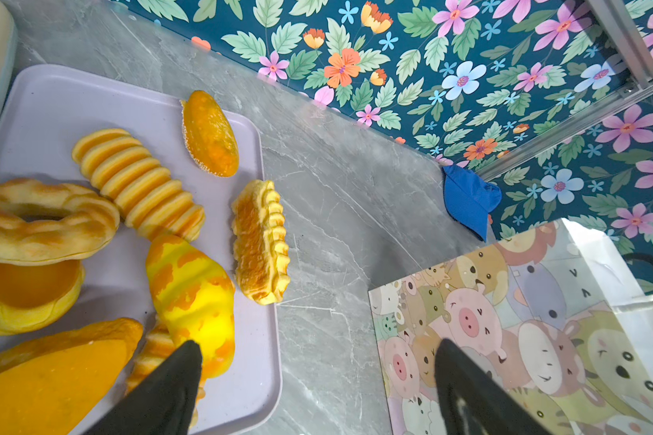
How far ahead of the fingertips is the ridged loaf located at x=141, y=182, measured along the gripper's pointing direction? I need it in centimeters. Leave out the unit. 19.3
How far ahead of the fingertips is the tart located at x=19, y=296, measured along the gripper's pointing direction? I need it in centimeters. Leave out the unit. 7.5
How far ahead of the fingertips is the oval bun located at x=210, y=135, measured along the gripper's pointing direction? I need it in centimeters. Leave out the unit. 26.6
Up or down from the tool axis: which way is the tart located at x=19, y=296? down
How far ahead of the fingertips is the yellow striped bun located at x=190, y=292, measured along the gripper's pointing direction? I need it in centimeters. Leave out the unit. 10.5
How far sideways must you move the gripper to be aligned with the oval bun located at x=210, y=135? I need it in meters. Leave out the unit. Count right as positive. -0.131
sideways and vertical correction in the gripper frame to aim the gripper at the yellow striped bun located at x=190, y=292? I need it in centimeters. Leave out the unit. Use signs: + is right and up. -10.5, -7.2
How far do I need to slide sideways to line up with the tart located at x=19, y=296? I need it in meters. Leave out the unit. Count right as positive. -0.204
